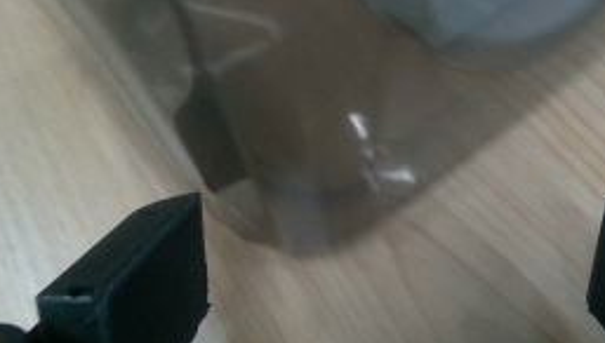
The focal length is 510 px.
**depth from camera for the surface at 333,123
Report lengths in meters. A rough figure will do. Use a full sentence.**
From where the picture was taken, the surface at 333,123 is about 0.14 m away.

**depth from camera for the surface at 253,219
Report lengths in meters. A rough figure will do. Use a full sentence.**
From where the picture was taken, the surface at 253,219 is about 0.13 m away.

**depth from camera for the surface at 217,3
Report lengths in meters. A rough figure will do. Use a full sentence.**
From where the picture was taken, the surface at 217,3 is about 0.17 m away.

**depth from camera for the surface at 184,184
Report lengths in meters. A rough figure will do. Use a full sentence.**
From where the picture was taken, the surface at 184,184 is about 0.13 m away.

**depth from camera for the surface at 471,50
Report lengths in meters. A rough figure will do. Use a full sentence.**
From where the picture was taken, the surface at 471,50 is about 0.15 m away.

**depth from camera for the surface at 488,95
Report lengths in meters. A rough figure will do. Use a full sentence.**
From where the picture was taken, the surface at 488,95 is about 0.14 m away.

